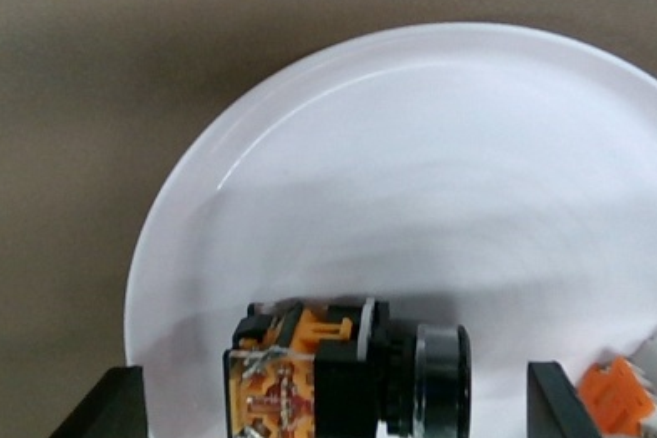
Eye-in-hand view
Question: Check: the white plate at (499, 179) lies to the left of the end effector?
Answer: nope

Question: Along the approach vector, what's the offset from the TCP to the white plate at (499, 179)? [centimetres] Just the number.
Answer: 2.8

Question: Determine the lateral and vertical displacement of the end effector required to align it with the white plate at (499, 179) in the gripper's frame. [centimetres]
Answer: right by 4.6, then up by 4.5

